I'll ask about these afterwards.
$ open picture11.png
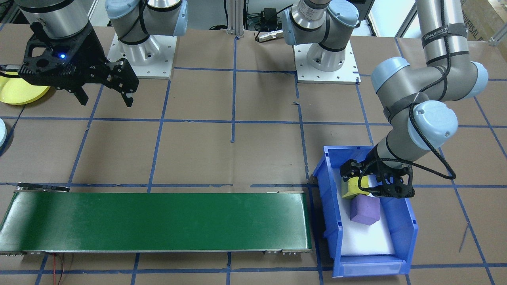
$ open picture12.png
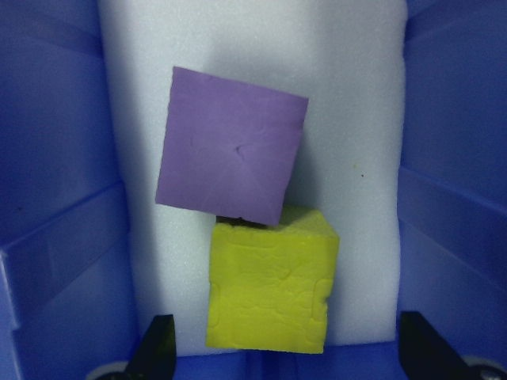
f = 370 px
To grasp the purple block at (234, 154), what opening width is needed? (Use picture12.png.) Roughly 57 mm.
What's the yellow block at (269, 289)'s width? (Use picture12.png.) Roughly 58 mm.
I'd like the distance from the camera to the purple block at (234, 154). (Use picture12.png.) Roughly 160 mm.
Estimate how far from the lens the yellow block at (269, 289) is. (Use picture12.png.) Roughly 174 mm.
